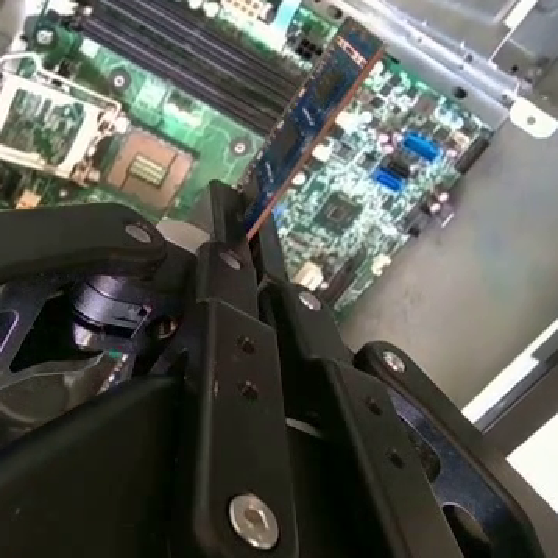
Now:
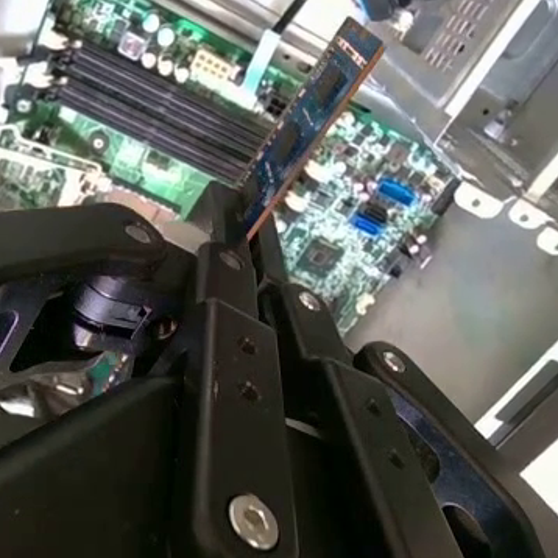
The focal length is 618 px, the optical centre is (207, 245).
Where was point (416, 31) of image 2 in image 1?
out of view
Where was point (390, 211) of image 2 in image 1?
[413, 167]
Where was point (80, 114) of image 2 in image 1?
[103, 48]
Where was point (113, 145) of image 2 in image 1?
[134, 84]
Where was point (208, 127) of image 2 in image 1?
[234, 67]
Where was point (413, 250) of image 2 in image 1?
[434, 208]
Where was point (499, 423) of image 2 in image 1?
[534, 363]
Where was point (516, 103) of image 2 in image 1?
[547, 61]
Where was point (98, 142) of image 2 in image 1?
[119, 80]
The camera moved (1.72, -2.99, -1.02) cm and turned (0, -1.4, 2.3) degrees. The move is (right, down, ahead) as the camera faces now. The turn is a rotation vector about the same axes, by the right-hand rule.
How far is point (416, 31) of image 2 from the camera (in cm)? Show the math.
In image 1: out of view, so can't triangulate
Depth ≈ 25.1 cm
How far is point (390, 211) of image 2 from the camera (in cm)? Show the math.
In image 1: (413, 167)
Lens distortion: small
Without the rotation = (413, 167) rotated by (0, 1.4, -2.3) degrees = (427, 158)
Disparity in y = 158 − 211 = -53 px
Pixels from centre = 158 − 245 = -87 px
Depth = (focal length × move down − pixels from centre × move ahead) ÷ disparity = (618 × (-2.99) − (-87) × (-1.02)) ÷ (-53) = (-1847.82 − 88.74) ÷ (-53) = -1936.56 ÷ (-53) = 36.5 cm
